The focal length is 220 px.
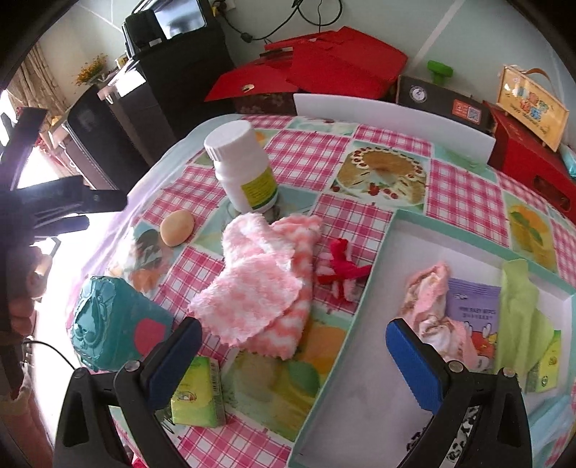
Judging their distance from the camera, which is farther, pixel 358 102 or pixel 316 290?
pixel 358 102

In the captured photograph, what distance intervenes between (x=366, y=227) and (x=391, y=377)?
0.482 feet

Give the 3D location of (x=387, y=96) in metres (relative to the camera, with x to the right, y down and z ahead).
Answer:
(0.175, -0.287, 0.301)

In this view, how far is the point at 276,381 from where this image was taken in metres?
0.159

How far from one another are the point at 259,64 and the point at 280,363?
2.284ft

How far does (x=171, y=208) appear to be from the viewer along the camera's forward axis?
0.945 ft

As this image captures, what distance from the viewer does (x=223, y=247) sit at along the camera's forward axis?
0.219 meters

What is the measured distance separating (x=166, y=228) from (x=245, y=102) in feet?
1.789

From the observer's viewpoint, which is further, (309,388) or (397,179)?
(397,179)

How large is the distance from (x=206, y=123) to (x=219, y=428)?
0.561 meters

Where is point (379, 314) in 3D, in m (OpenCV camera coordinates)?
(0.073, 0.050, 0.169)

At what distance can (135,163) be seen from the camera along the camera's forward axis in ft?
1.728

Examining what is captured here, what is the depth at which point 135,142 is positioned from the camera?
2.084 ft

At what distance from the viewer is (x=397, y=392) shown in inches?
5.21

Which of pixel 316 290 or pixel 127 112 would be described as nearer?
pixel 316 290

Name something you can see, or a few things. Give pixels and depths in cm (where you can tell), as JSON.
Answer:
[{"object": "green cloth", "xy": [518, 310]}, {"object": "green pack", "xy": [196, 392], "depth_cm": 14.3}, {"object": "purple packet", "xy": [472, 313], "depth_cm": 12.9}, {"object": "pink towel", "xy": [263, 288], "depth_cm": 17.3}, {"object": "tabletop", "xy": [313, 155], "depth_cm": 29.2}, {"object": "pink cloth", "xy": [430, 310], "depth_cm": 12.6}]

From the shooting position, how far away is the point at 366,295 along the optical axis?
0.518ft

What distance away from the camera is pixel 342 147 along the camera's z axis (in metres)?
0.288
